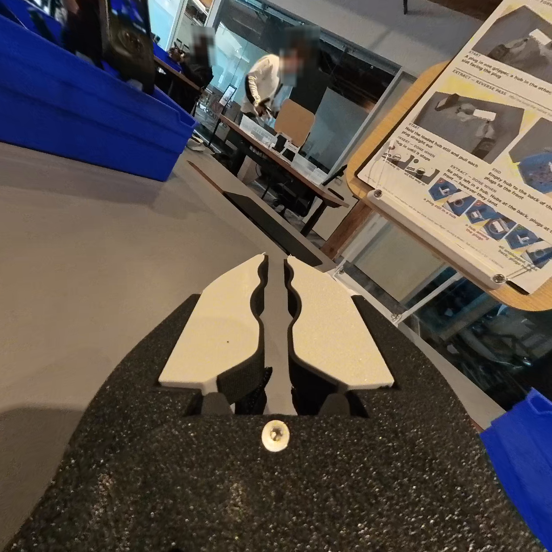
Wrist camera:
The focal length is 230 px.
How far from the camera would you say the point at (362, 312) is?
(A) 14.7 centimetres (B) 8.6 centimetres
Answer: (B)
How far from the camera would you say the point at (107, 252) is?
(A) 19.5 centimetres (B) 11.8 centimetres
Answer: (A)
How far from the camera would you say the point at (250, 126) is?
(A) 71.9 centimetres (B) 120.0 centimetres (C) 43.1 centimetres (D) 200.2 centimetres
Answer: (D)
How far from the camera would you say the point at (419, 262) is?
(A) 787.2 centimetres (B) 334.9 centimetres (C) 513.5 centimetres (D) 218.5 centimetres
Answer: (B)
